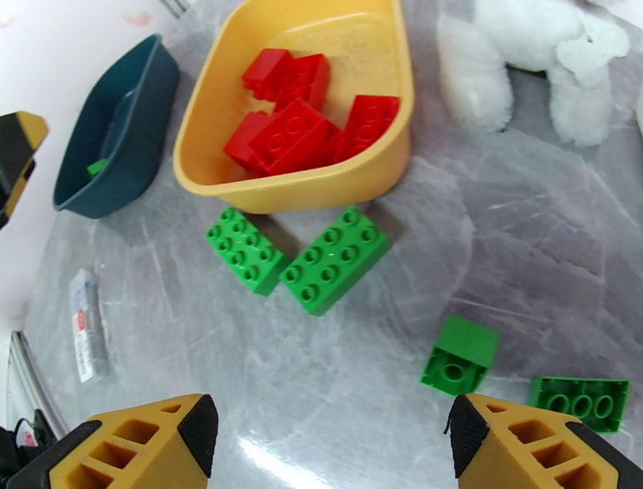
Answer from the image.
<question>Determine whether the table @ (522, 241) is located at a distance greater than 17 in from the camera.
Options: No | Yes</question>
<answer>No</answer>
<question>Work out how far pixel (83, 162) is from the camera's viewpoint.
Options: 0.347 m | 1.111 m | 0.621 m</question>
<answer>0.347 m</answer>
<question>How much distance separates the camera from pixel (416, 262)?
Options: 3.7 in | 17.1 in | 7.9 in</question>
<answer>7.9 in</answer>
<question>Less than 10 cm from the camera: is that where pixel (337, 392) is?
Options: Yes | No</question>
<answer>No</answer>
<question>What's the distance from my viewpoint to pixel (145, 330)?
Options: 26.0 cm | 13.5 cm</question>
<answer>26.0 cm</answer>
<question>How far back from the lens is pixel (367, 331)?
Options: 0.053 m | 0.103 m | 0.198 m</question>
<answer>0.198 m</answer>
